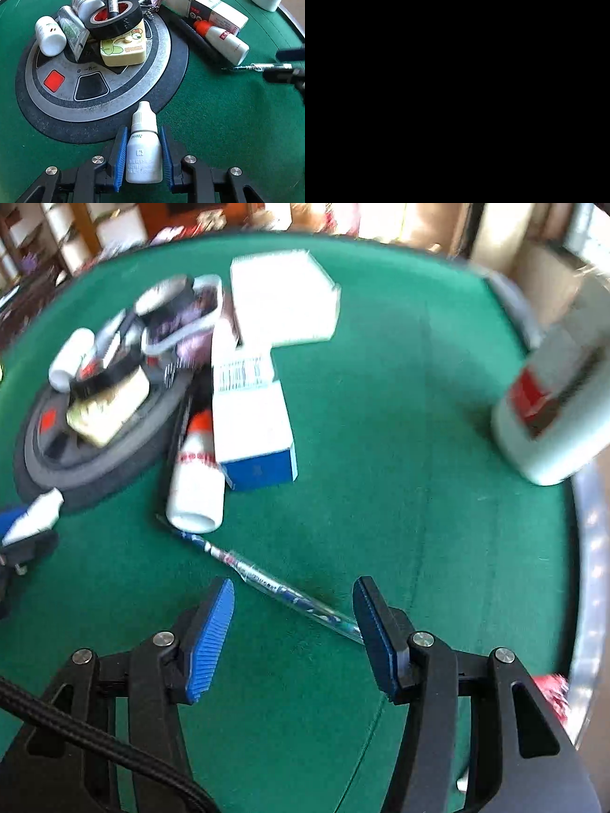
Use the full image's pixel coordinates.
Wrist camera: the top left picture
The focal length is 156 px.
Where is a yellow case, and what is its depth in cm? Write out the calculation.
Pixel: (124, 47)
Edge pixels: (103, 61), (146, 38)
Size in the image = √((146 − 103)² + (61 − 38)²) = 49 px
Actual size ≈ 4.9 cm
Depth = focal length × actual size ÷ size in the image = 156 × 4.9 ÷ 49 = 15.6 cm
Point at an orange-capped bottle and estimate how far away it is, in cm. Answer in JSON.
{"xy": [225, 42], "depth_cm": 13.7}
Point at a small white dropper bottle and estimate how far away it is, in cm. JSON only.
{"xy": [144, 155], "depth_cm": 10.0}
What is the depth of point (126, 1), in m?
0.15
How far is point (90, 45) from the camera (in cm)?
17.7
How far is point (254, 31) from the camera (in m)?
0.18
